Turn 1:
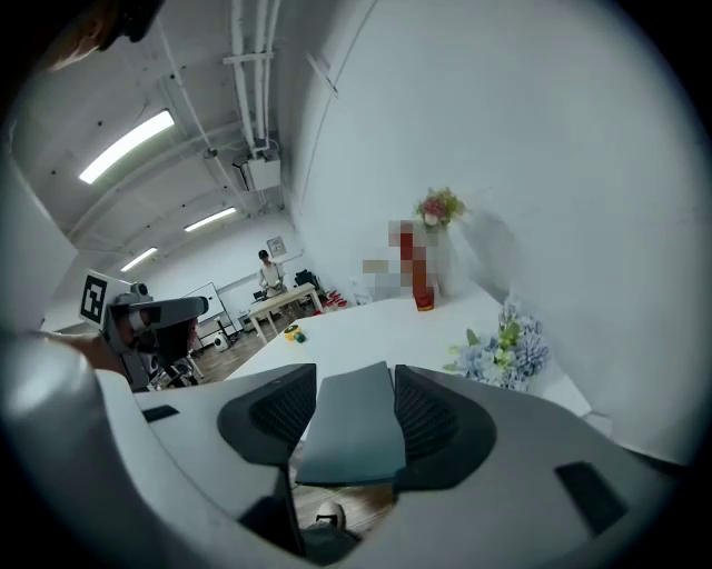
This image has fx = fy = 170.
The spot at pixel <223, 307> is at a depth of 13 ft.
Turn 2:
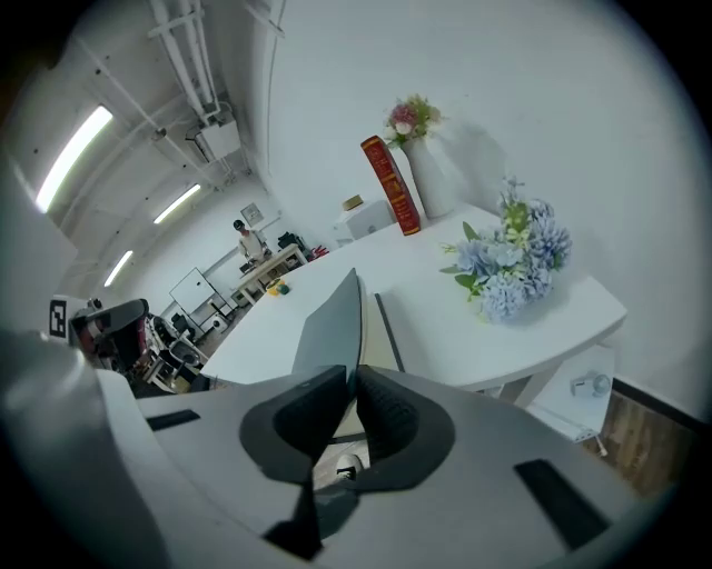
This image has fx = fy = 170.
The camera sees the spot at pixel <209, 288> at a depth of 13 ft.
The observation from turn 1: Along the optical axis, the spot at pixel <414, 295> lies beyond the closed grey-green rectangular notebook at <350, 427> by 1 ft.
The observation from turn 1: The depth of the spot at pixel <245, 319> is 14 ft.
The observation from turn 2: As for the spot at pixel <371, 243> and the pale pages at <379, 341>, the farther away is the spot at pixel <371, 243>.
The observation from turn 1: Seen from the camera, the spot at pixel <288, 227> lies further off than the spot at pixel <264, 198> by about 4 ft.
